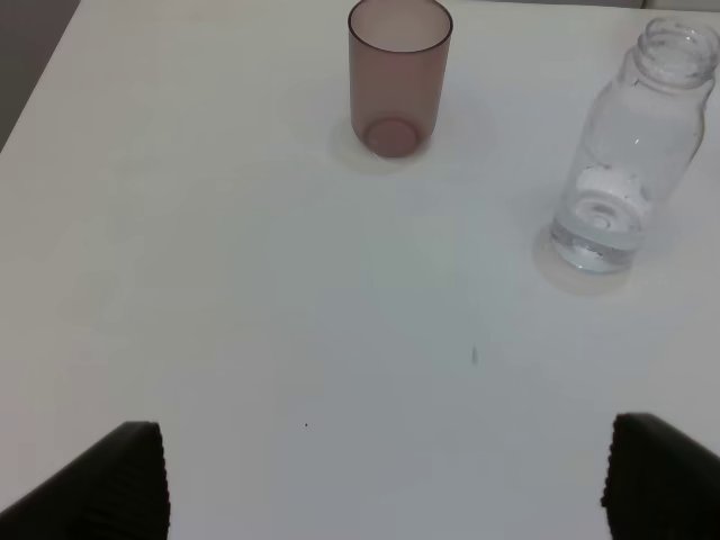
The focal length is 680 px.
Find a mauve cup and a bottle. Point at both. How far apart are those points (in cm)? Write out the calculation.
Mauve cup: at (396, 77), depth ≈ 46.0 cm
Bottle: at (624, 158), depth ≈ 39.4 cm
Gap in the image plane ≈ 14.4 cm
Depth gap = 46.0 - 39.4 = 6.6 cm
Distance = sqrt(gap in the image plane^2 + depth gap^2) = sqrt(14.4^2 + 6.6^2) = 15.8 cm
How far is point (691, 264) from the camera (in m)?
0.467
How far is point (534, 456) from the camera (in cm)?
37.8
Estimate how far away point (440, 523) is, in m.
0.354
